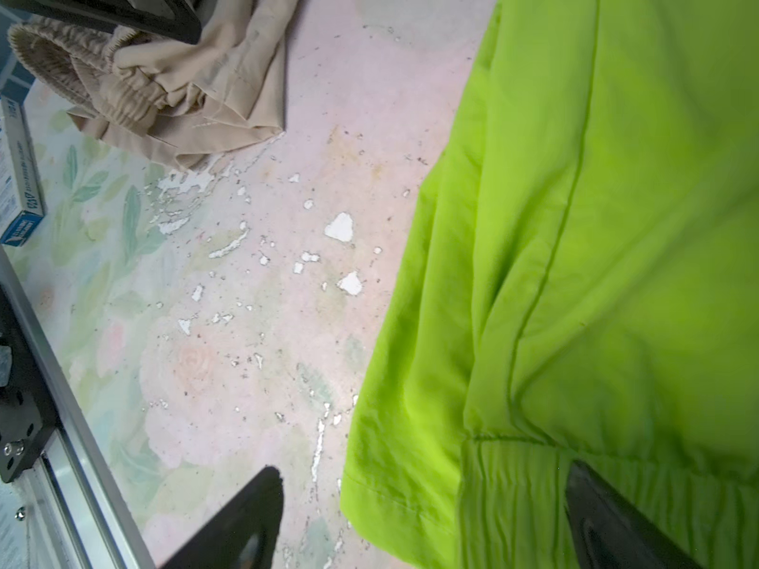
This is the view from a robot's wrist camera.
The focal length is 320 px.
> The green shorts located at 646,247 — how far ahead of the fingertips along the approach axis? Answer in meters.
0.06 m.
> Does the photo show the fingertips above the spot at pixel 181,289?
No.
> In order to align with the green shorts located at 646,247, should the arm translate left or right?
right
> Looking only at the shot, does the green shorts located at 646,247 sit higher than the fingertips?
Yes.
